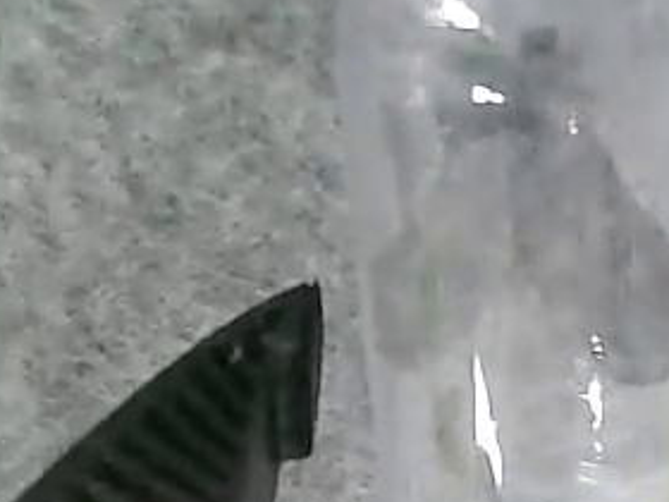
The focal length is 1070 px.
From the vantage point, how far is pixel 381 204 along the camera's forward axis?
0.133 metres

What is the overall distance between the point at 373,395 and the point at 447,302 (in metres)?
0.022

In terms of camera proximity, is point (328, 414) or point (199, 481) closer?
point (199, 481)

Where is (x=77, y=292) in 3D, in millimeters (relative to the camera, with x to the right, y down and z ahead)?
(-36, 6, 158)

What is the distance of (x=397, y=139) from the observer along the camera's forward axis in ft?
0.417

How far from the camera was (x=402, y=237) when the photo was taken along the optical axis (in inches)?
5.20

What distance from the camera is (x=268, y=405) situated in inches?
4.61

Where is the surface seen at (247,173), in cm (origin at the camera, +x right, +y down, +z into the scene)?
(-1.2, -1.0, 14.5)

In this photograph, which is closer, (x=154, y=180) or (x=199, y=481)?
(x=199, y=481)

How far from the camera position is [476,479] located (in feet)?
0.470

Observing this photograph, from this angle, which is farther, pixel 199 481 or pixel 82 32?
pixel 82 32

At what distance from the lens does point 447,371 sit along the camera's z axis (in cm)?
13.7

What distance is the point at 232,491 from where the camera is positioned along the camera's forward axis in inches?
4.09

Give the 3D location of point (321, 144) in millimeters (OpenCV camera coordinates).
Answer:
(-2, -14, 142)

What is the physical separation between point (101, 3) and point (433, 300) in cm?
5.5

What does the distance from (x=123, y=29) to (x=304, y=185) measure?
31 mm

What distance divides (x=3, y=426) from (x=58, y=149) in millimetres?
48

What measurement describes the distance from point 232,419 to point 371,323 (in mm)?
35

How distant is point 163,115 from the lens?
14.3cm

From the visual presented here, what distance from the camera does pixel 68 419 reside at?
0.554ft
